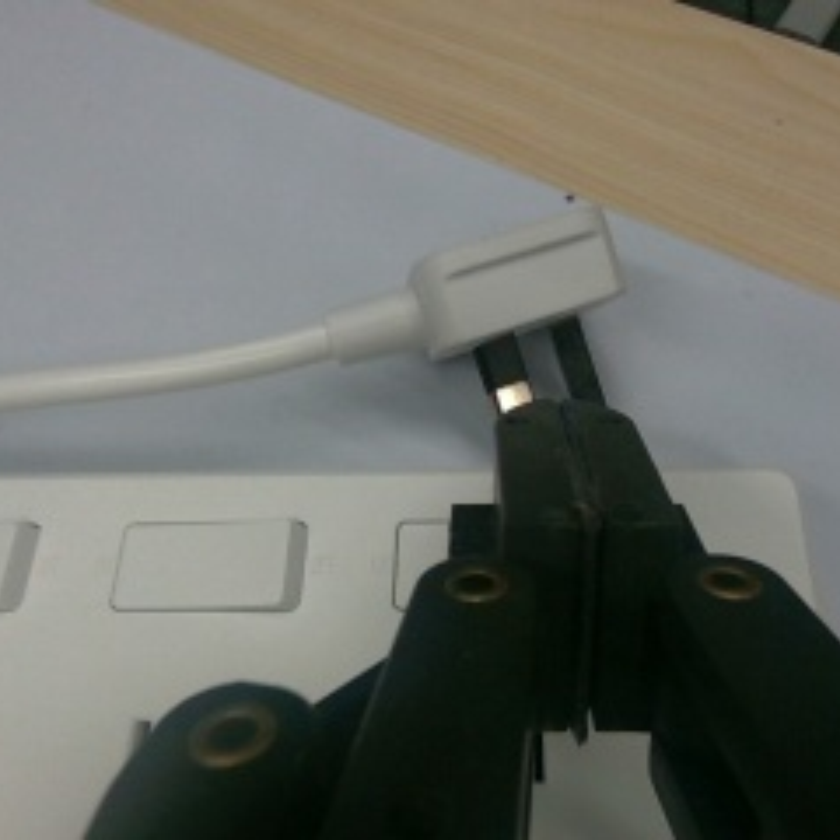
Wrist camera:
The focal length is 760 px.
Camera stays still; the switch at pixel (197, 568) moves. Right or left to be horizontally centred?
right
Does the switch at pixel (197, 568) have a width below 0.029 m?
yes
